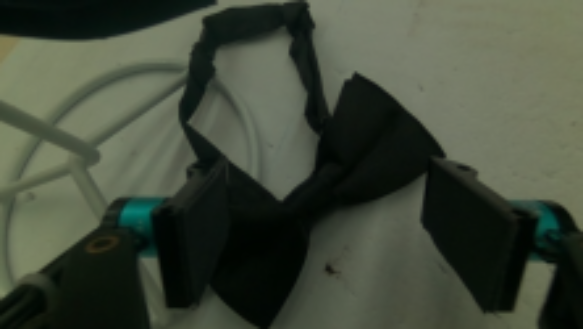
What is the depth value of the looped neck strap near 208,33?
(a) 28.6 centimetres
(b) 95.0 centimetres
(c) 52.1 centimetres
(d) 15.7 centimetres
(d) 15.7 centimetres
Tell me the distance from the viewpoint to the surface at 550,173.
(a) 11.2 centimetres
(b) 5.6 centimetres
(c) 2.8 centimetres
(a) 11.2 centimetres
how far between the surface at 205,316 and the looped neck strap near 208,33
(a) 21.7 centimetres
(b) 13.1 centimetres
(b) 13.1 centimetres
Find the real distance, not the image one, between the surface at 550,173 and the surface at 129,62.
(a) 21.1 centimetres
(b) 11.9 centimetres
(a) 21.1 centimetres
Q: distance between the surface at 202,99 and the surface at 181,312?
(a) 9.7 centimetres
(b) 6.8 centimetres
(a) 9.7 centimetres
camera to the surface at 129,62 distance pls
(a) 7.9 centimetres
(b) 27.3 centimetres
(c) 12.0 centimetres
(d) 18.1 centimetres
(d) 18.1 centimetres
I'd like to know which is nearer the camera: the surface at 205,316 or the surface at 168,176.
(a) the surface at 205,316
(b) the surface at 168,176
(a) the surface at 205,316
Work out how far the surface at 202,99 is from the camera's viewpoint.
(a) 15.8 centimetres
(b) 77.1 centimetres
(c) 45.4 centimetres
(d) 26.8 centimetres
(a) 15.8 centimetres
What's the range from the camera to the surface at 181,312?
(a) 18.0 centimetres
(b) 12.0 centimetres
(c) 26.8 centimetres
(b) 12.0 centimetres
